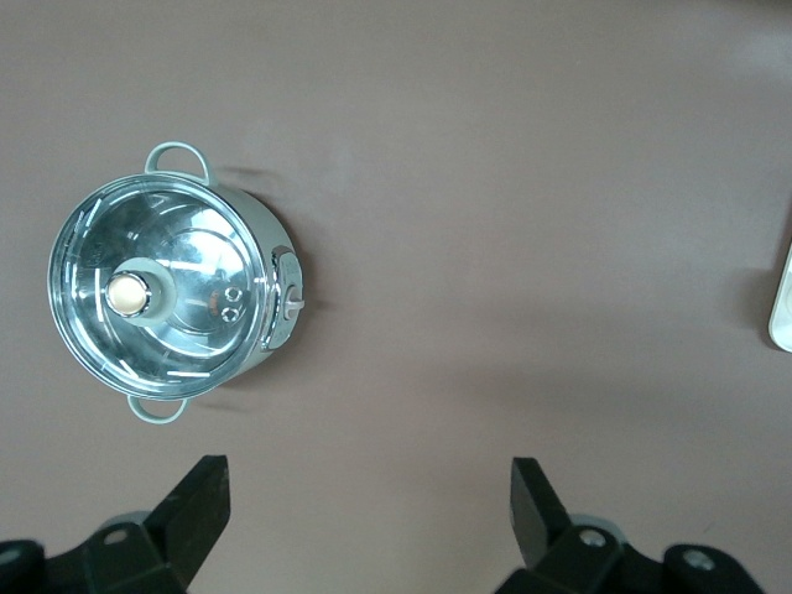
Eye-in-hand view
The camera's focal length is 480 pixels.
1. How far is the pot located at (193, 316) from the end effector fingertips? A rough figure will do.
17 in.
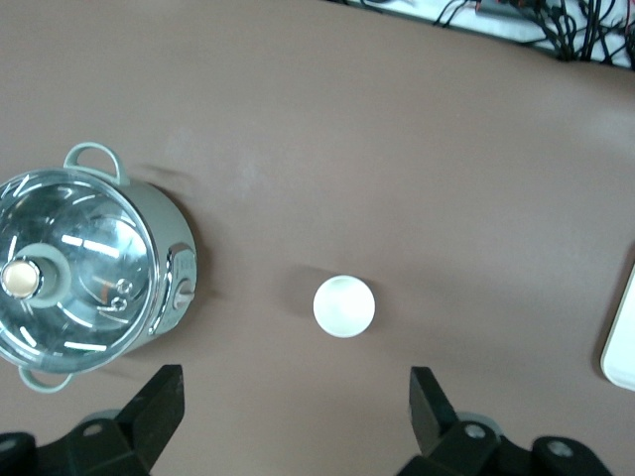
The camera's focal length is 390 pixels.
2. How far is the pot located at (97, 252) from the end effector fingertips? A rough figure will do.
18 in.
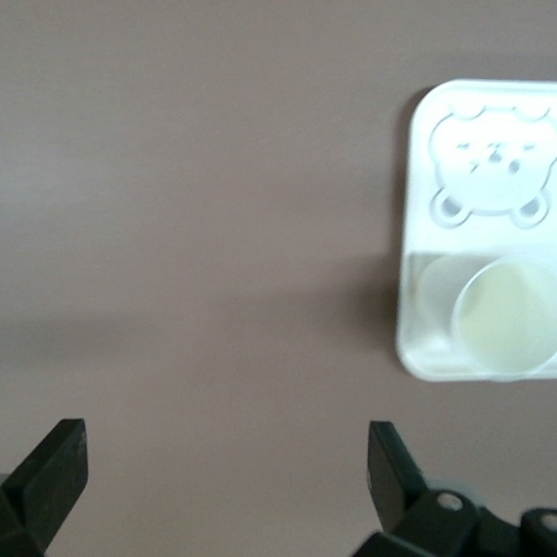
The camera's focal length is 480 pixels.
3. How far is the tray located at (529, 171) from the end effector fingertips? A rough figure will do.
12 in.
